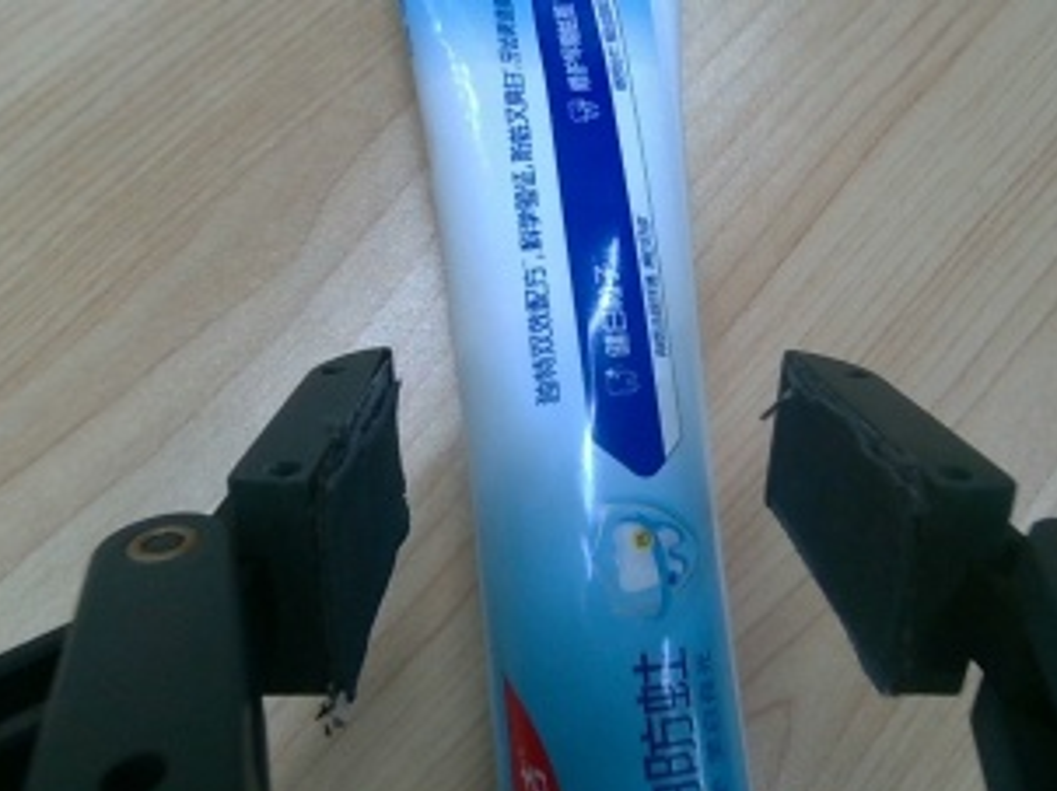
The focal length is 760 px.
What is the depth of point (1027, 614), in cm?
6.9
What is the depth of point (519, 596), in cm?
10.9
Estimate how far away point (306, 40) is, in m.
0.15
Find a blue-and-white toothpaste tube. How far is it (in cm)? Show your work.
Location: (547, 75)
Endpoints: (471, 428), (701, 406)
Apparent size = √((701 - 471)² + (428 - 406)²) = 231 px
Actual size ≈ 3.5 cm
Distance from the camera = focal length × actual size / apparent size = 760 × 3.5 / 231 = 11.5 cm
